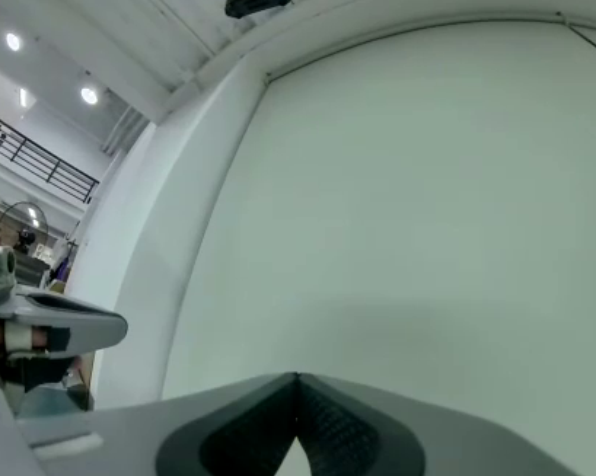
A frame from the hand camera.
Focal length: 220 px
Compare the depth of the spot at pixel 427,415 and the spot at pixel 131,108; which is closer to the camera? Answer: Going with the spot at pixel 427,415.
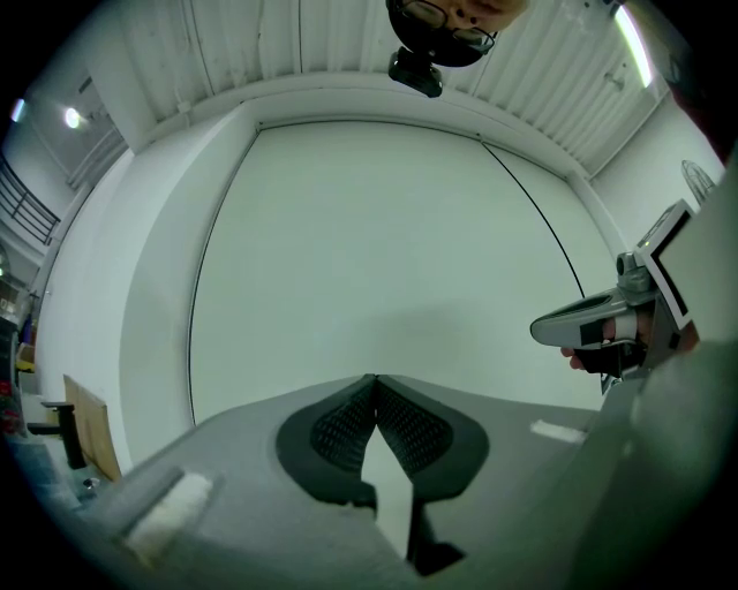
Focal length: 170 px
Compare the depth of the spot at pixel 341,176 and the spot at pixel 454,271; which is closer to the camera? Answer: Going with the spot at pixel 454,271.
